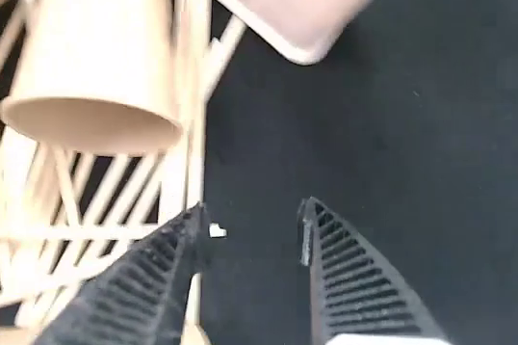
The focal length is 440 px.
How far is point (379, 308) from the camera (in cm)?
9.1
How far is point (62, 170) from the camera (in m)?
0.223
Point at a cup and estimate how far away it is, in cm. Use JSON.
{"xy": [101, 61], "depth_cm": 16.5}
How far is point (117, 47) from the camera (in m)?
0.171
